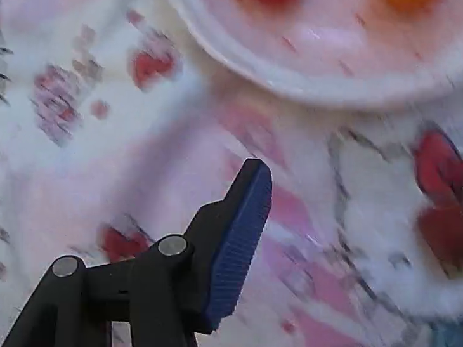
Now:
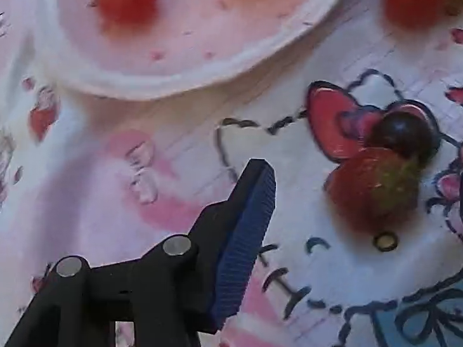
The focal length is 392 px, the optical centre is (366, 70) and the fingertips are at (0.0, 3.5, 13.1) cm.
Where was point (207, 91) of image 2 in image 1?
[343, 104]
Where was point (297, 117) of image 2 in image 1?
[409, 151]
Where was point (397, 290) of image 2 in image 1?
[454, 310]
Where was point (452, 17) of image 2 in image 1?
out of view
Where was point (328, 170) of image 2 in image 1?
[421, 203]
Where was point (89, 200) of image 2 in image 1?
[185, 163]
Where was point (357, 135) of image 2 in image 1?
[451, 181]
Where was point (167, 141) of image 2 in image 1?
[284, 131]
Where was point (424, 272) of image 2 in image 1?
out of view
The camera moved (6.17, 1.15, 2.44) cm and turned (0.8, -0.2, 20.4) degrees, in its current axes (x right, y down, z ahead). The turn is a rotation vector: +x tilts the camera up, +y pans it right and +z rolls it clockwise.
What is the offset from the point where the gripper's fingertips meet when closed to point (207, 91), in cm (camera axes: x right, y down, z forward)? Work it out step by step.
Match in image 1: (343, 104)
Lens distortion: noticeable, but triangulation still works here
Without the rotation = (343, 104) rotated by (-0.8, 0.2, -20.4) degrees = (359, 115)
Parallax in x = 359 − 207 = 152 px
Pixels from centre = 359 − 366 = -7 px
Depth = (focal length × move right − pixels from centre × move ahead) ÷ parallax = (392 × 6.17 − (-7) × 2.44) ÷ 152 = (2418.64 − (-17.08)) ÷ 152 = 2435.72 ÷ 152 = 16.0 cm
Right of the camera ≈ -7.0 cm
Down from the camera ≈ 0.9 cm
Offset = (right, down, depth) − fingertips = (-7.0, 0.9, 16.0) − (0.0, 3.5, 13.1) = (-7.0, -2.6, 2.9) cm
Between the fingers? no
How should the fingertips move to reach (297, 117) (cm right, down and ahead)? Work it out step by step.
Match in image 1: (409, 151)
Lens distortion: small
Without the rotation = (409, 151) rotated by (-0.8, 0.2, -20.4) degrees = (437, 136)
Parallax in x = 437 − 297 = 140 px
Pixels from centre = 437 − 366 = 71 px
Depth = (focal length × move right − pixels from centre × move ahead) ÷ parallax = (392 × 6.17 − 71 × 2.44) ÷ 140 = (2418.64 − 173.24) ÷ 140 = 2245.4 ÷ 140 = 16.0 cm
Right of the camera = (x − centre x) × depth ÷ focal length = (297 − 366) × 16.0 ÷ 392 = -2.8 cm
Down from the camera = (y − centre y) × depth ÷ focal length = (117 − 70) × 16.0 ÷ 392 = 1.9 cm
Offset = (right, down, depth) − fingertips = (-2.8, 1.9, 16.0) − (0.0, 3.5, 13.1) = (-2.8, -1.6, 2.9) cm
Between the fingers? no
